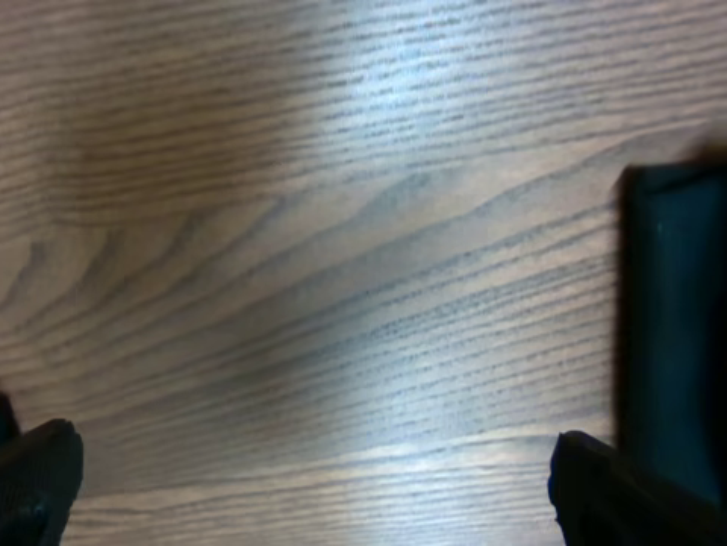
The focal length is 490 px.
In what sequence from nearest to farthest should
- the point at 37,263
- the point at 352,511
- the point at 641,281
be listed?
1. the point at 37,263
2. the point at 641,281
3. the point at 352,511

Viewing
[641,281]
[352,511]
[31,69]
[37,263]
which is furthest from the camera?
[352,511]

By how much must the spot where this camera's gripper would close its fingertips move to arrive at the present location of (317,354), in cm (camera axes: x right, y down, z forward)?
(-1.0, 0.0, 10.8)

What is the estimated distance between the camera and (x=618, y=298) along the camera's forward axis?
0.685 ft

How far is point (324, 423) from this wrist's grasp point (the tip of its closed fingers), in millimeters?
125

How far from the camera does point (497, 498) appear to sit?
0.785 feet

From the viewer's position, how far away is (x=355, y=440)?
0.22 m

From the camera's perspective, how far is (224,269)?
0.19 m

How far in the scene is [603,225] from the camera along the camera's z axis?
19.7 cm

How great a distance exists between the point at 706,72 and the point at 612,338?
10.5cm

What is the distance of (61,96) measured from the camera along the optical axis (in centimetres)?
15.9

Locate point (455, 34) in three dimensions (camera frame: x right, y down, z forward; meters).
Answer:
(0.030, -0.080, 0.168)

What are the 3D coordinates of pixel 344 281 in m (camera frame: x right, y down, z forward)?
(-0.008, 0.003, 0.193)

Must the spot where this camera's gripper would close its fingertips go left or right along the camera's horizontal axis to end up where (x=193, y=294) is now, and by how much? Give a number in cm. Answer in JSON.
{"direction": "left", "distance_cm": 5.8}

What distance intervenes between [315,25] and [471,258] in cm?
10.2

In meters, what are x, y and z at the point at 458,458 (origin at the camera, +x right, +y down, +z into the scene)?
(0.043, 0.085, 0.229)

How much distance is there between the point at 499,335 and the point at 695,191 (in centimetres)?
8.9

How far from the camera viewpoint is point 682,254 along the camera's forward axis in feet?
0.66

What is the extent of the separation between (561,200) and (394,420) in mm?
113

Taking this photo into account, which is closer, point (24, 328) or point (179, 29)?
point (179, 29)

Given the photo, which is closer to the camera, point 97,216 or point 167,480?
point 97,216

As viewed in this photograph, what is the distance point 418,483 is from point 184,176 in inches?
6.72

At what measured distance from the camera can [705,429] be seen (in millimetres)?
227

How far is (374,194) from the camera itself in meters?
0.18

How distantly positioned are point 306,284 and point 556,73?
0.382 ft

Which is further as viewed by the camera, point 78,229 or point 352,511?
point 352,511

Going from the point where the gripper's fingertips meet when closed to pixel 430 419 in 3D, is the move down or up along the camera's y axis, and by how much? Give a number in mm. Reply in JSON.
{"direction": "down", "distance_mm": 30}
